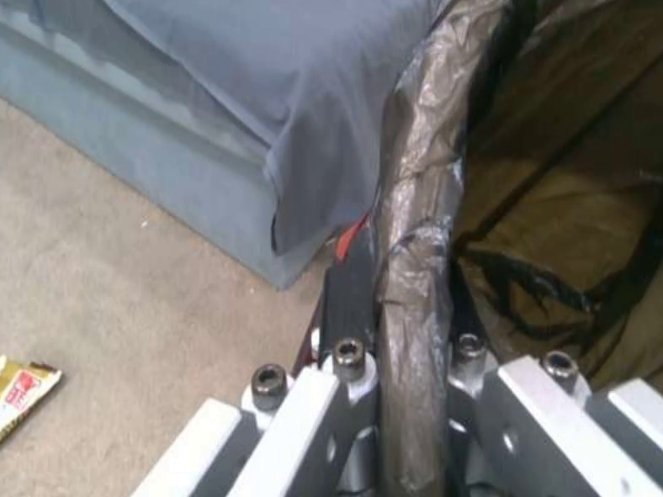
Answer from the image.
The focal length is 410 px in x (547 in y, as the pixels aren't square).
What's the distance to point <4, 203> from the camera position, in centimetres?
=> Approximately 74.4 centimetres
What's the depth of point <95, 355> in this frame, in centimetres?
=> Approximately 57.9 centimetres
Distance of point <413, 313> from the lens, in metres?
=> Approximately 0.100 metres
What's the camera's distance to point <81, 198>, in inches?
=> Approximately 30.2 inches
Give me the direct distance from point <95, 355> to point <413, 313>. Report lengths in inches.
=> Approximately 23.5 inches
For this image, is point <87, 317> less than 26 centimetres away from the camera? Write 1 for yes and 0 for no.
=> 0
